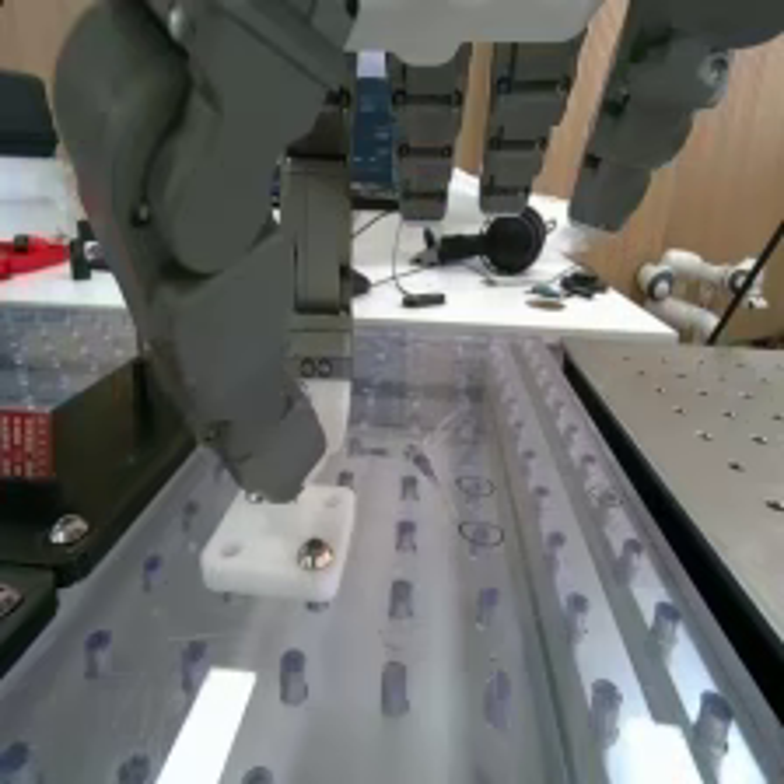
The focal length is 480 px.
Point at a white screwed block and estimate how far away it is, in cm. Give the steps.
Location: (271, 558)
Edges: (214, 531), (346, 546)
Size in the image = sqrt((346 - 214)**2 + (546 - 531)**2) = 133 px
True size ~ 4.0 cm
Depth = focal length * true size / size in the image = 480 * 4.0 / 133 = 14.4 cm
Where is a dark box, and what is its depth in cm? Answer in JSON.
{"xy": [110, 439], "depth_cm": 18.7}
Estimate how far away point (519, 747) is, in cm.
10.1
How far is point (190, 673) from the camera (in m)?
0.111
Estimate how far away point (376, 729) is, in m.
0.103
